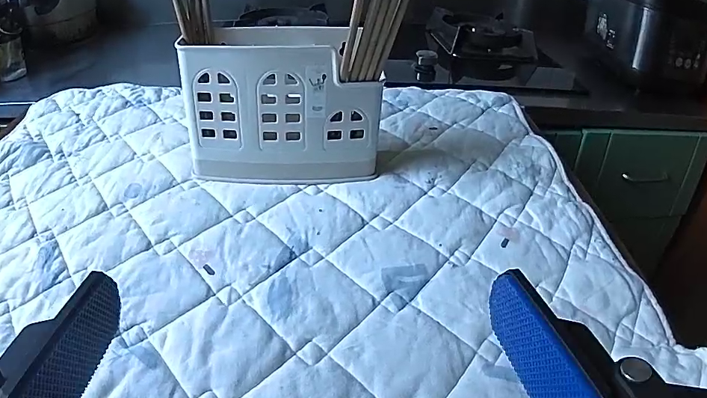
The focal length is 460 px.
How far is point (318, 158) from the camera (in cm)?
46.1
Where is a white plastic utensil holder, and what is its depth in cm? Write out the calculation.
Position in the image: (271, 114)
Edges: (185, 105), (380, 105)
Span in the image = 380 - 185 = 195 px
Physical span ≈ 18.9 cm
Distance from the camera = focal length × physical span / span in the image = 460 × 18.9 / 195 = 44.6 cm
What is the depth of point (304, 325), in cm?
30.9
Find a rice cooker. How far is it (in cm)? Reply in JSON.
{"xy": [55, 0], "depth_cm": 93.9}
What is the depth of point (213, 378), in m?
0.27
